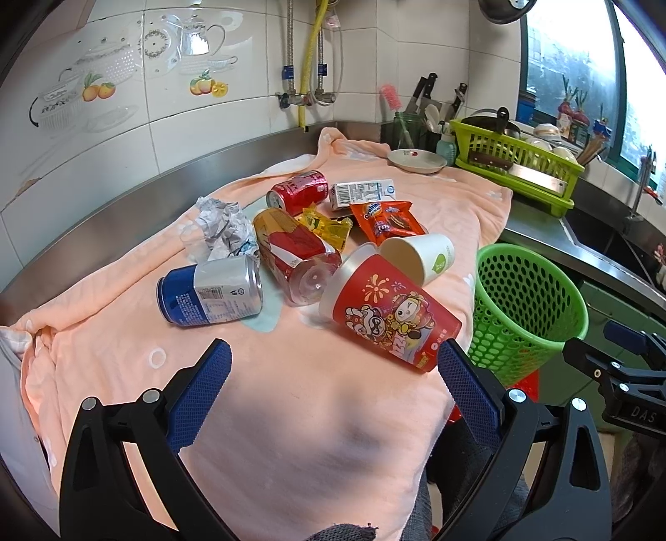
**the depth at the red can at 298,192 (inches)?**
17.1 inches

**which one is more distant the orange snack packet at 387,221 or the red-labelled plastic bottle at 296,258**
the orange snack packet

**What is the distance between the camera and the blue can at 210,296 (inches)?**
9.4 inches

